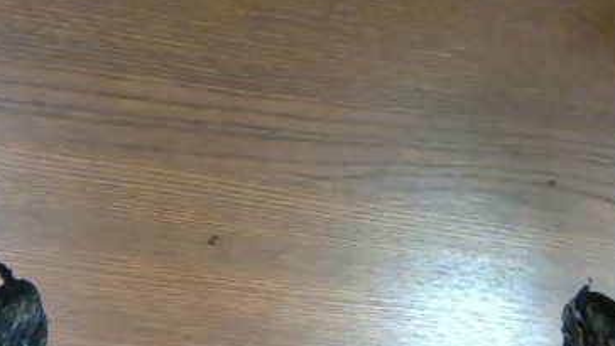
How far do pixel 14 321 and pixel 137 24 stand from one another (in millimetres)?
142

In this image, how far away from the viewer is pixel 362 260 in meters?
0.26

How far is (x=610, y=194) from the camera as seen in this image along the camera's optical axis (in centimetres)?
25.8

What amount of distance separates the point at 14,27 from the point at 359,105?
135 mm

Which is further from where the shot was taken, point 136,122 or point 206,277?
point 206,277

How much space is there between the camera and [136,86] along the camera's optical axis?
0.21m

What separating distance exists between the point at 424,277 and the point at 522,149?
0.08 meters

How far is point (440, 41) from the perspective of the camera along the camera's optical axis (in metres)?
0.22

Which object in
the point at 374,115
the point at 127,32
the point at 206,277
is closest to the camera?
the point at 127,32

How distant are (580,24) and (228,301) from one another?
0.647ft

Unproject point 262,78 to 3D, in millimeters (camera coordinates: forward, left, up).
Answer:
(218, 18, 38)

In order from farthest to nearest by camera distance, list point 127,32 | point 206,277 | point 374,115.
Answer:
point 206,277 → point 374,115 → point 127,32

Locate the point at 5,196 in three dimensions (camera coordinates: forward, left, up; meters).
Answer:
(0.229, 0.124, -0.009)

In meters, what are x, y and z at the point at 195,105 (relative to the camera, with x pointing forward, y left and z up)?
(0.220, 0.045, 0.027)

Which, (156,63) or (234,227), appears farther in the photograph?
(234,227)

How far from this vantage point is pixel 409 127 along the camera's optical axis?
9.18 inches

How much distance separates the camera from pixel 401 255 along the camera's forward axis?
0.26m

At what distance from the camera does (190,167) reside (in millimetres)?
232

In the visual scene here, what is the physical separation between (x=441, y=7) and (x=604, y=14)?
70 mm

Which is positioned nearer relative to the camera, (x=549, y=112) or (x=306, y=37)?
(x=306, y=37)

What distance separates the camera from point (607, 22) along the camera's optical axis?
0.22m

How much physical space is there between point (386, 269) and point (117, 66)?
150 mm

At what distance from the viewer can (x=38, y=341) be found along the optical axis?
9.7 cm
